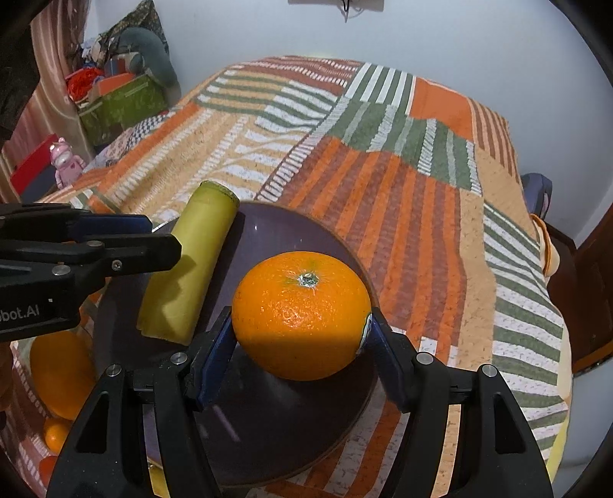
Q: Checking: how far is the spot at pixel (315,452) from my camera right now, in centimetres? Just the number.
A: 8.5
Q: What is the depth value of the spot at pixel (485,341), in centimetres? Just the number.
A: 12.2
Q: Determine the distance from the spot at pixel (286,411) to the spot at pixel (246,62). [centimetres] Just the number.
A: 48.9
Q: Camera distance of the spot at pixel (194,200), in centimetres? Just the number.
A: 15.0
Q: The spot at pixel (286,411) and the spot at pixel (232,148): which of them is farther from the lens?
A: spot at pixel (232,148)
